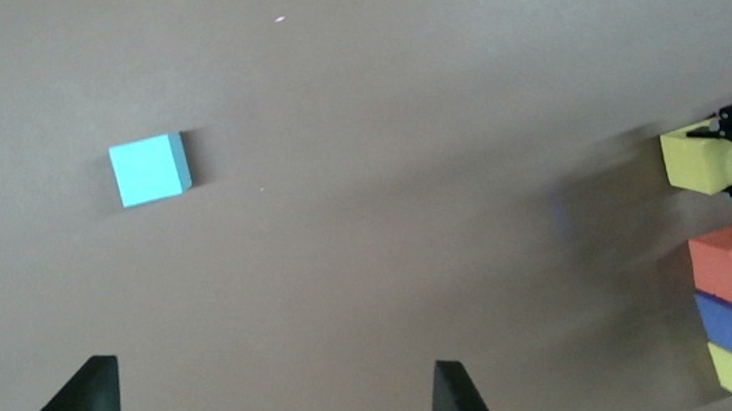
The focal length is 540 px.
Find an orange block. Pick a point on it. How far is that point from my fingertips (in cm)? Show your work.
Where the fingertips would meet: pixel (278, 388), depth ≈ 16.4 cm
Orange block: pixel (718, 253), depth ≈ 57.7 cm
Ahead = object depth − fingertip depth = 57.7 − 16.4 = 41.3 cm
Right of the fingertips ≈ 45.4 cm
Down from the fingertips ≈ 1.0 cm
Straight-line distance = √(ahead² + right² + down²) = √(41.3² + 45.4² + 1.0²) = 61.4 cm
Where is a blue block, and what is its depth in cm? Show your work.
Location: (149, 166)
Edge pixels: (143, 140), (158, 198)
Size in the image = √((158 − 143)² + (198 − 140)²) = 60 px
True size ≈ 5.8 cm
Distance = focal length × true size ÷ size in the image = 540 × 5.8 ÷ 60 = 52.2 cm
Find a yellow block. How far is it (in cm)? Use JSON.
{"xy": [703, 166], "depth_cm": 53.7}
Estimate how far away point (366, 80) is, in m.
0.573
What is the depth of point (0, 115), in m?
0.560
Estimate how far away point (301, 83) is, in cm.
57.1
